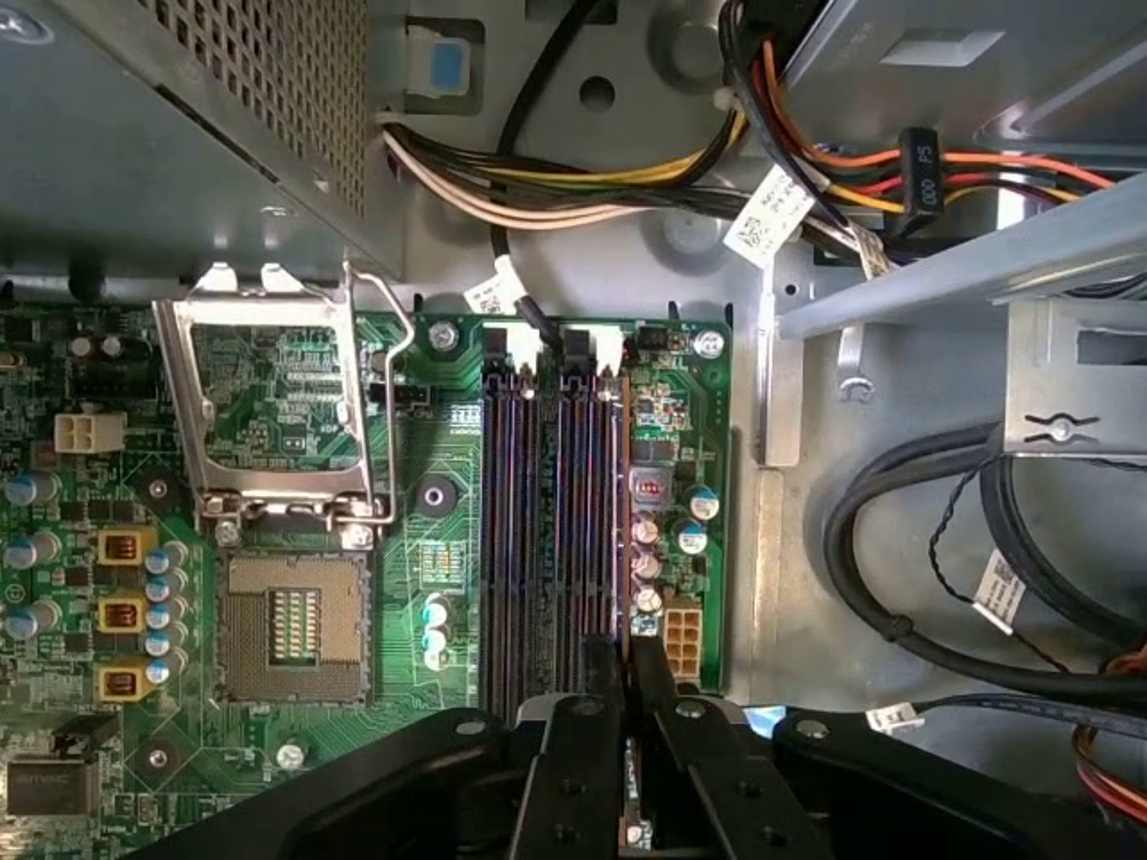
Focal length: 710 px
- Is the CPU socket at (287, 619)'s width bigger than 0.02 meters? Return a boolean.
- True
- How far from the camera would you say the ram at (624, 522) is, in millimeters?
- 189 millimeters.
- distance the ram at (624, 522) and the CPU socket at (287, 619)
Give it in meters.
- 0.096 meters.
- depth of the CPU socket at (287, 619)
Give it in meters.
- 0.194 meters.
